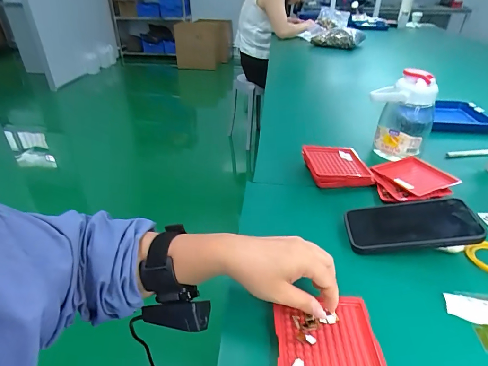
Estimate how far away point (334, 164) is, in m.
0.55
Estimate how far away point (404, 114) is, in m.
0.57
